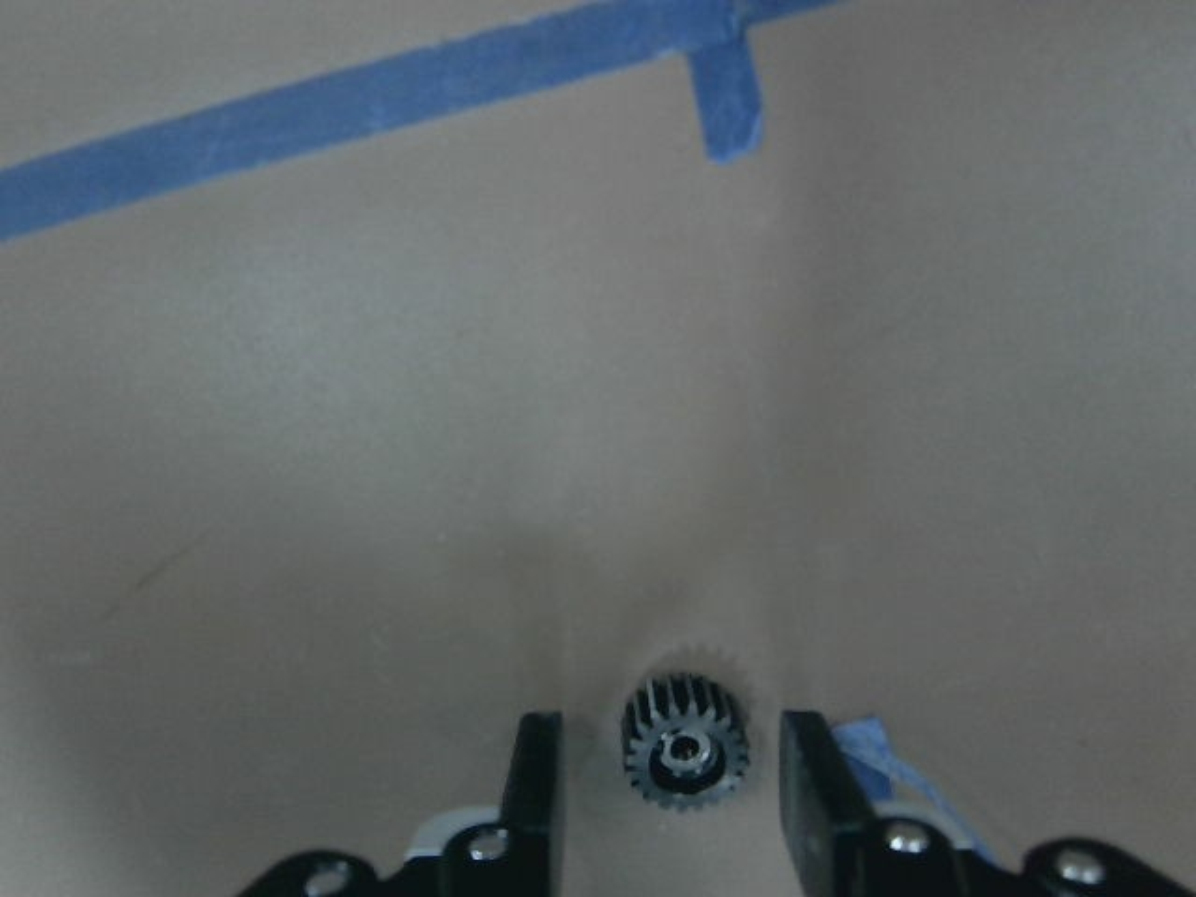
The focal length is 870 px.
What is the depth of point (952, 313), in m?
0.14
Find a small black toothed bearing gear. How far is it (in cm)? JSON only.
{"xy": [683, 720], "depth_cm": 14.9}
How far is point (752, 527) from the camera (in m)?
0.15
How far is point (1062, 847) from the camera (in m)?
0.11
